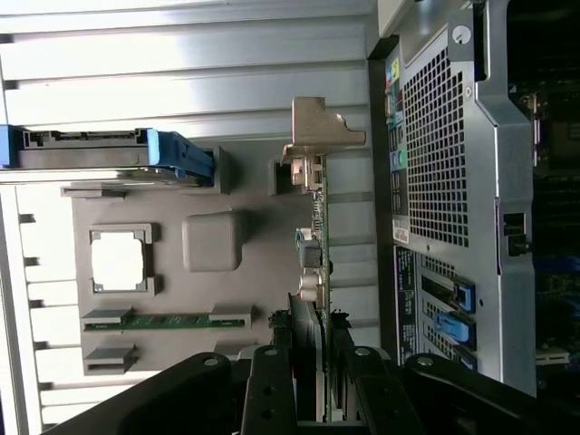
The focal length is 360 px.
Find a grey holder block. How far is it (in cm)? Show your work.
Position in the image: (105, 360)
Opposite edges: (108, 347), (111, 375)
Span in the image = √((111 − 108)² + (375 − 347)²) = 28 px
Actual span ≈ 2.4 cm
Depth = focal length × actual span ÷ span in the image = 360 × 2.4 ÷ 28 = 30.9 cm
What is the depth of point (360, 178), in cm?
32.5
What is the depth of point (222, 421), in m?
0.100
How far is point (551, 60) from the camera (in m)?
0.300
